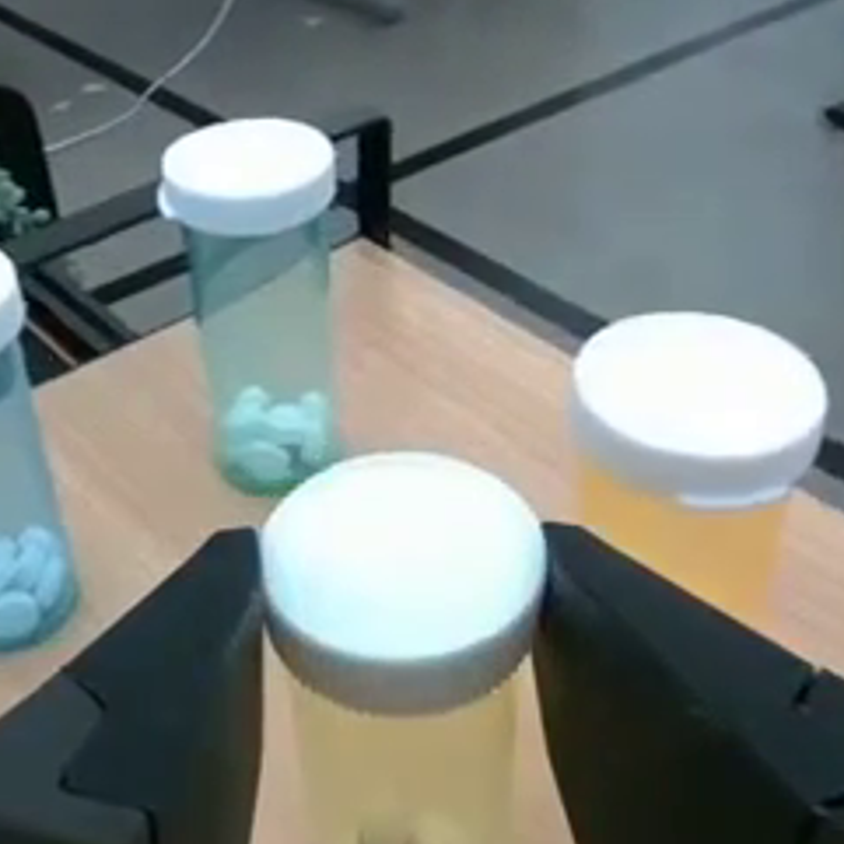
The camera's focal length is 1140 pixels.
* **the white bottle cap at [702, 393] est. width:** 26 mm
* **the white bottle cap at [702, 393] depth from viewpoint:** 122 mm
